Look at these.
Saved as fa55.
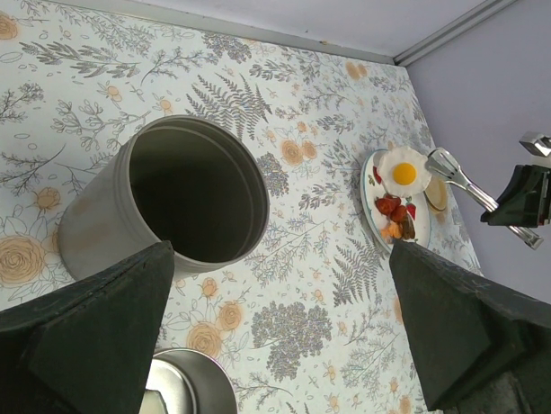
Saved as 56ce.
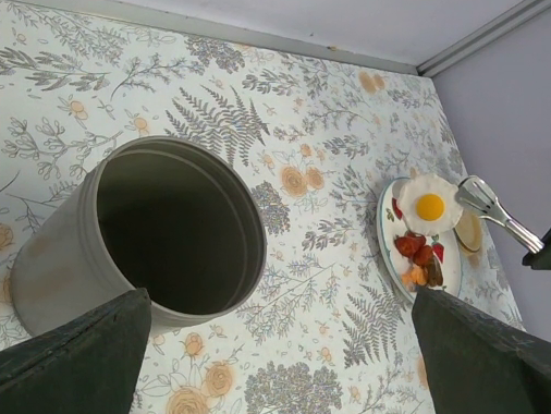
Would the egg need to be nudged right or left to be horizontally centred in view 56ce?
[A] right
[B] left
[B] left
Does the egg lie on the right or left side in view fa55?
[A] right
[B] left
[A] right
